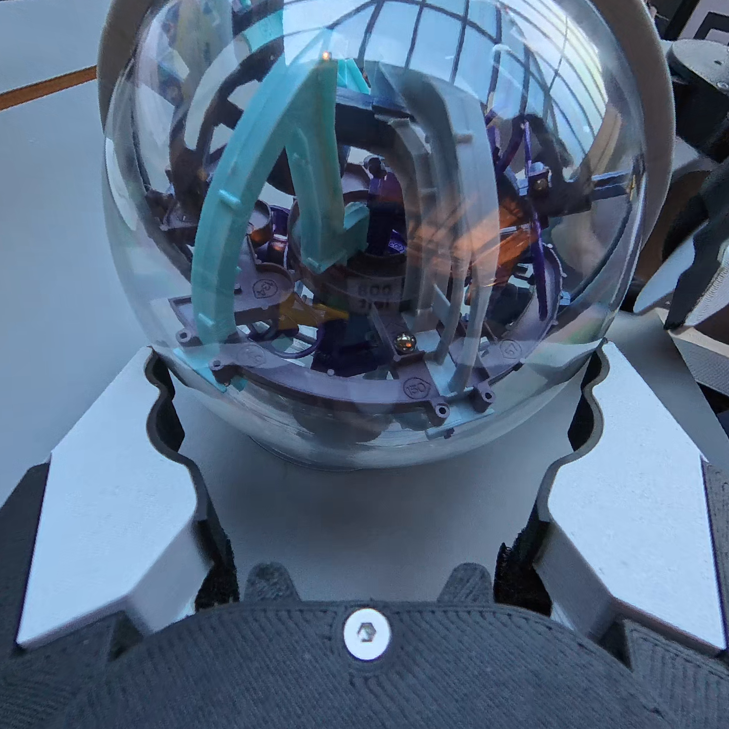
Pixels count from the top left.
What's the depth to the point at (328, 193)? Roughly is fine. 3 in.
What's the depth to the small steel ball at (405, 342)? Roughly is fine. 4 in.
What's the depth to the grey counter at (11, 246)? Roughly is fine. 9 in.
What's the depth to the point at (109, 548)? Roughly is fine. 3 in.
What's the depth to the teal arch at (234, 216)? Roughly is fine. 3 in.
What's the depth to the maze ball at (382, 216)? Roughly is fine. 3 in.
